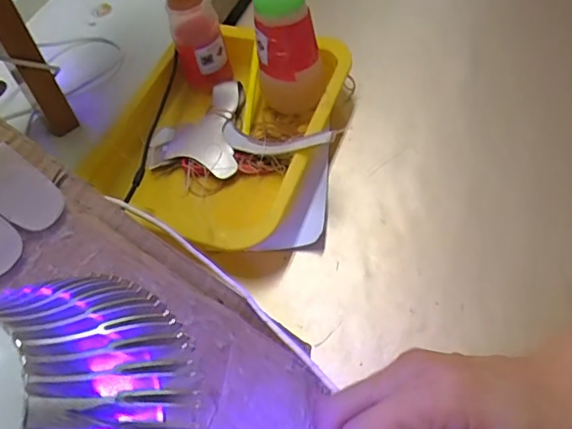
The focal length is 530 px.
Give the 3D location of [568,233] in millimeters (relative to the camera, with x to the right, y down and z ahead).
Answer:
(581, 39, 1096)

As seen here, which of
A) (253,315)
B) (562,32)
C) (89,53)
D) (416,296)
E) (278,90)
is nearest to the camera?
(253,315)

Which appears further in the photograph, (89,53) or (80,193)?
(89,53)

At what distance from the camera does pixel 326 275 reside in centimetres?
43.1

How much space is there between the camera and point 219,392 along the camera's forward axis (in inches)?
13.41

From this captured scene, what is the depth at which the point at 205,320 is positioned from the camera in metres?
0.347

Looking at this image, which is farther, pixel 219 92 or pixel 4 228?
pixel 219 92

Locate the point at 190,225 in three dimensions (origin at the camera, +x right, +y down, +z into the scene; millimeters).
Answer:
(-79, 9, 439)

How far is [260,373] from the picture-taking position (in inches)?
13.93

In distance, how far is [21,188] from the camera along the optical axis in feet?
0.989

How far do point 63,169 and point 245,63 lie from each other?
291 mm

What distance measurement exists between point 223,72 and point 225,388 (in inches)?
13.43

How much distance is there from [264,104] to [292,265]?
0.184 m

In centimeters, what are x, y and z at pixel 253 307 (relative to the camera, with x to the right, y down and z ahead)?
(-2.3, 6.6, 37.5)

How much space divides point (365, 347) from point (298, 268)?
86mm

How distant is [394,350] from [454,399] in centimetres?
19.6

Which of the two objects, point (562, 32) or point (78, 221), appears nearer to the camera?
point (78, 221)

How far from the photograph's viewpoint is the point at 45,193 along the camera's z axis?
310 millimetres

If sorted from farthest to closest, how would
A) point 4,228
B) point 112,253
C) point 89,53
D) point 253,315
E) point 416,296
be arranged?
1. point 89,53
2. point 416,296
3. point 253,315
4. point 112,253
5. point 4,228

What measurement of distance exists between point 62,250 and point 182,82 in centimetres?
32.8

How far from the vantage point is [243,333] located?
1.175ft

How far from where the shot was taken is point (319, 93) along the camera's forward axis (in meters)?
0.506

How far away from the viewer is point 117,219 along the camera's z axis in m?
0.338
